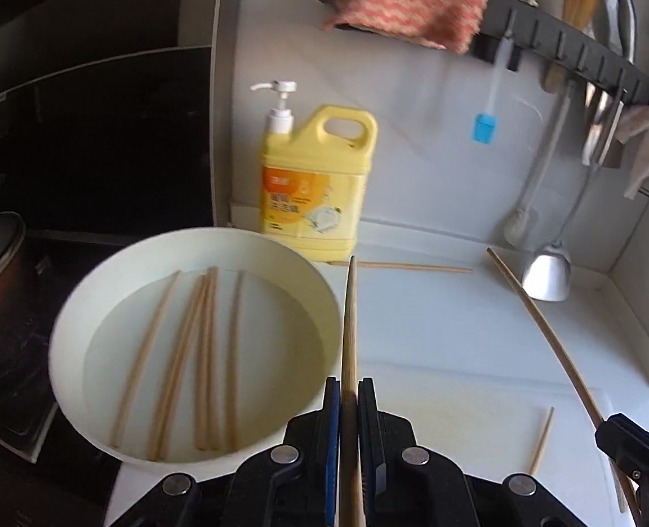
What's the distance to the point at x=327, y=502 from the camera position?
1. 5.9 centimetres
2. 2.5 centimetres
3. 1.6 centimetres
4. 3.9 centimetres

1.

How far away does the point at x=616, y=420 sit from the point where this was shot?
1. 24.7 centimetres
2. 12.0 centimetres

2.

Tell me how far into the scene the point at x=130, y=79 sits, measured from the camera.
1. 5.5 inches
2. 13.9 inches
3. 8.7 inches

2.

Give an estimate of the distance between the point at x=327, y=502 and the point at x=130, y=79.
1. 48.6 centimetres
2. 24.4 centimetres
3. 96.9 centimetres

1.

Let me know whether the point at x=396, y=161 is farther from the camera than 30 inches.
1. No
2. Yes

1.

